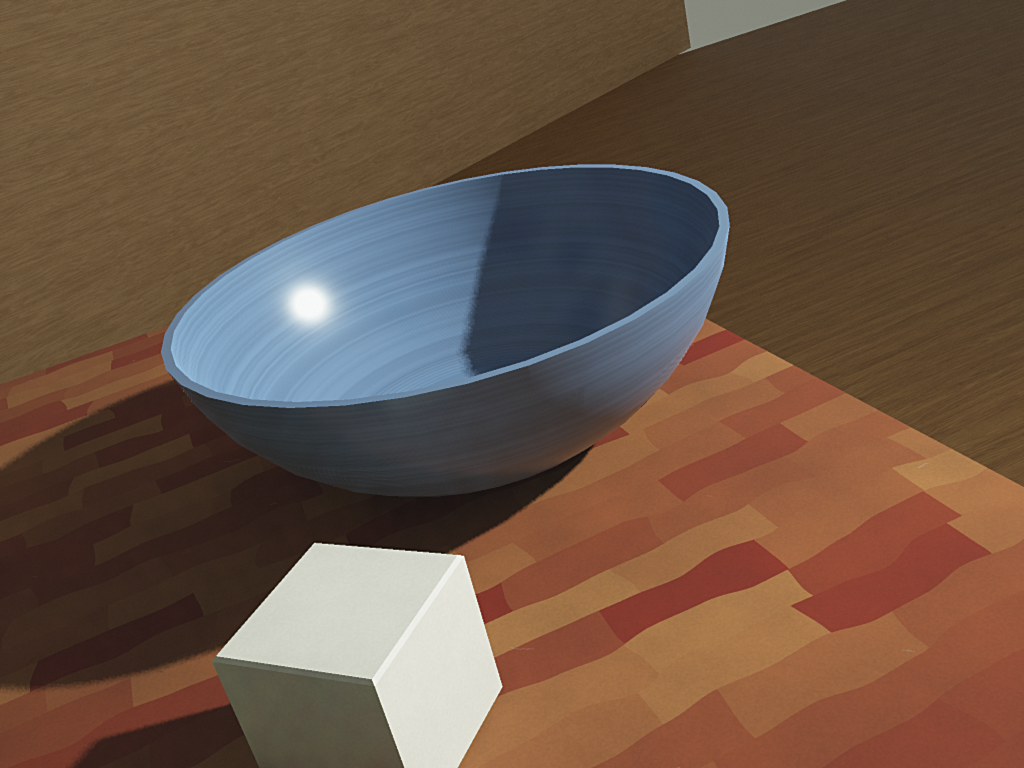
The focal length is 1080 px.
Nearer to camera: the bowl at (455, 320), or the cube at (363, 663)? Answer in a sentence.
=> Of the cube at (363, 663) and the bowl at (455, 320), the one nearer the lens is the cube.
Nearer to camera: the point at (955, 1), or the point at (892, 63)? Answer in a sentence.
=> Of the point at (892, 63) and the point at (955, 1), the one nearer the lens is the point at (892, 63).
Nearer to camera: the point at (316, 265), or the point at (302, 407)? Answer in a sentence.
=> Of the point at (302, 407) and the point at (316, 265), the one nearer the lens is the point at (302, 407).
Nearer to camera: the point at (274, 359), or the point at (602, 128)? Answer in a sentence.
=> Of the point at (602, 128) and the point at (274, 359), the one nearer the lens is the point at (274, 359).
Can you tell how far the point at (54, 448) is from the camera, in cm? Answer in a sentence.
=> From the lens, the point at (54, 448) is about 43.5 centimeters away.
